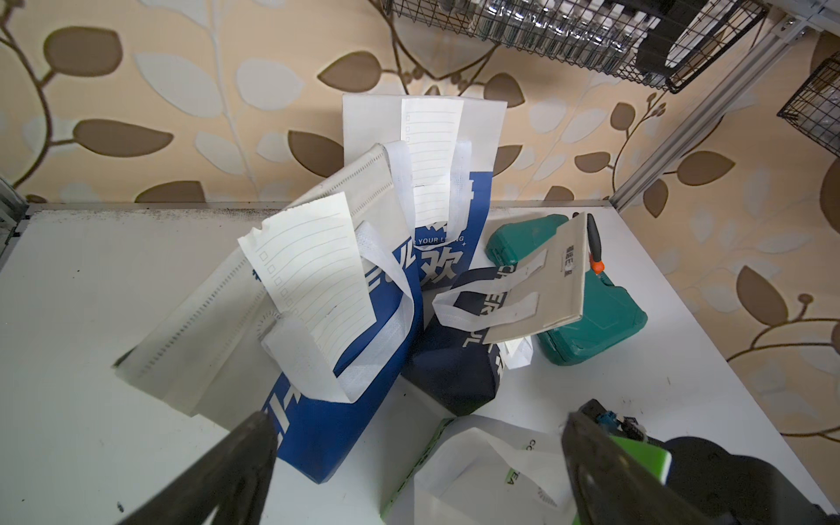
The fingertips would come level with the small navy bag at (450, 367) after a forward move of 17.4 cm.
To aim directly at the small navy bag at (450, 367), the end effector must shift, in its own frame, down.
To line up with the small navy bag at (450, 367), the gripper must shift right.
